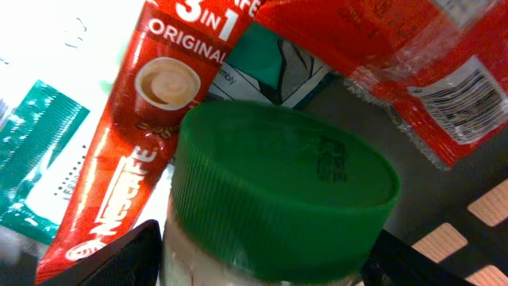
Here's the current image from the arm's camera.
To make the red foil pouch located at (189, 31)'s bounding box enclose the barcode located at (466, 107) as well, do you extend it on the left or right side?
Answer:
right
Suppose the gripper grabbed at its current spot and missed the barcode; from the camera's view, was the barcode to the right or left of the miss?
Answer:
right
